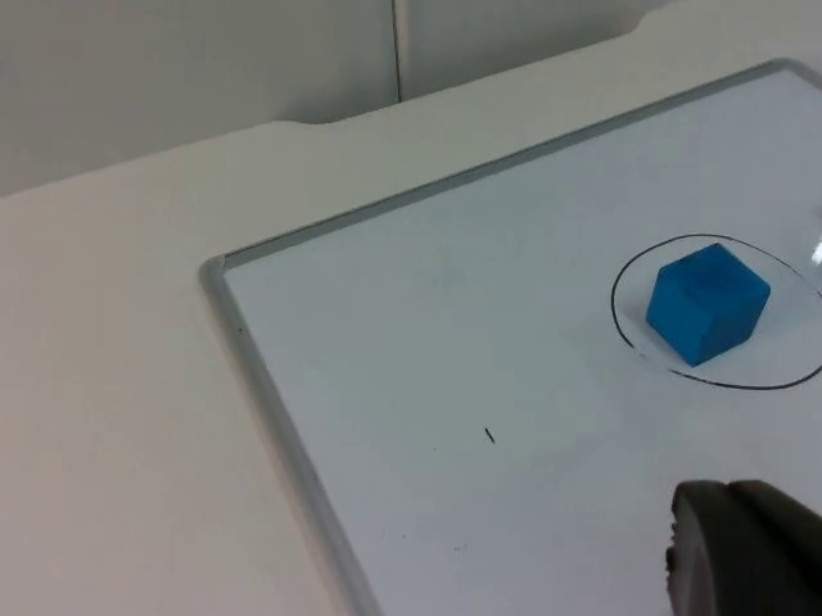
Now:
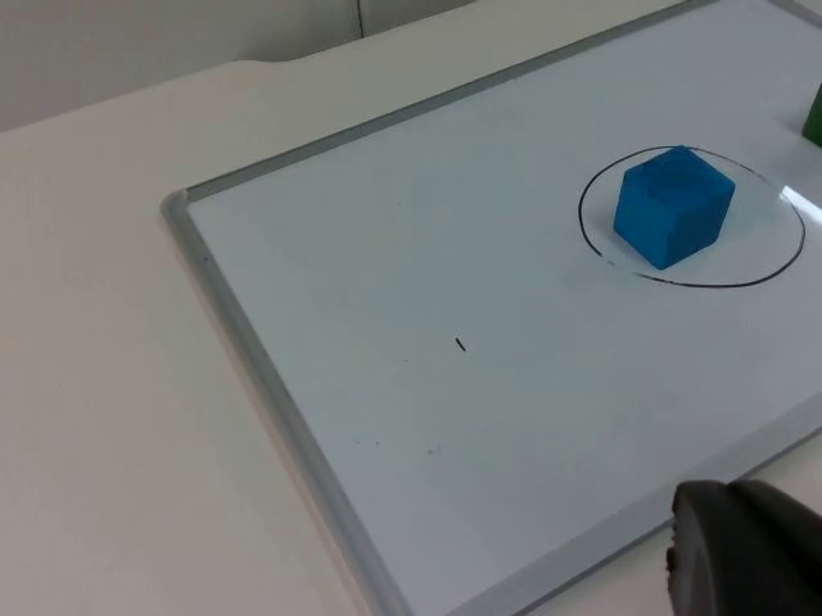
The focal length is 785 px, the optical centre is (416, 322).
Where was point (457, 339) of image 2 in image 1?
[487, 429]
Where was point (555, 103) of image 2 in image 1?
[591, 182]
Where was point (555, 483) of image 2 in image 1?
[580, 591]
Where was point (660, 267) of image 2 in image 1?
[693, 364]
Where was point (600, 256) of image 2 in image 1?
[632, 348]
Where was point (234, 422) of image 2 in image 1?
[261, 505]
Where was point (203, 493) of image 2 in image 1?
[227, 580]
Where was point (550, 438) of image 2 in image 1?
[576, 542]
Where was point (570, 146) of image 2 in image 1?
[605, 229]
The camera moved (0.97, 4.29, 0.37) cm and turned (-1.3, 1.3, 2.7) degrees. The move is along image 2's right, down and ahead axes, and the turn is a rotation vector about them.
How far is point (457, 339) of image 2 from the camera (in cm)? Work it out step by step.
Same point in image 1: (487, 429)
Lens distortion: small
Without the rotation = (487, 429) rotated by (1.3, -1.3, -2.7) degrees = (473, 408)
Shift in y = 408 - 339 = 69 px
Pixels from centre = 408 - 322 = 86 px
Depth = (focal length * move down - pixels from centre * move ahead) / shift = (785 * 4.29 - 86 * 0.37) / 69 = (3367.65 - 31.82) / 69 = 3335.83 / 69 = 48.3 cm
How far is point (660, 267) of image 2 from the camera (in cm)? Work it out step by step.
Same point in image 1: (693, 364)
Lens distortion: small
Without the rotation = (693, 364) rotated by (1.3, -1.3, -2.7) degrees = (674, 333)
Shift in y = 333 - 267 = 66 px
Pixels from centre = 333 - 322 = 11 px
Depth = (focal length * move down - pixels from centre * move ahead) / shift = (785 * 4.29 - 11 * 0.37) / 66 = (3367.65 - 4.07) / 66 = 3363.58 / 66 = 51.0 cm
